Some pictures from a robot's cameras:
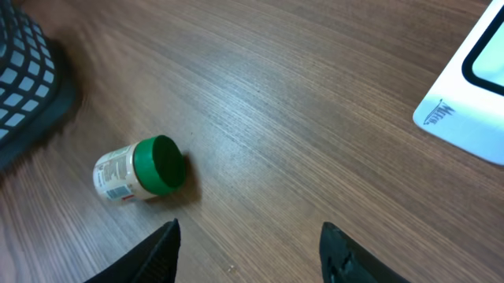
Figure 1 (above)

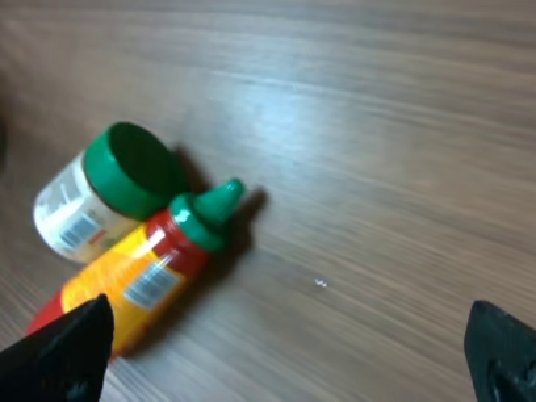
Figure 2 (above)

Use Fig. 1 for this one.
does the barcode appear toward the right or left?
left
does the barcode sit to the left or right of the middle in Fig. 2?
left
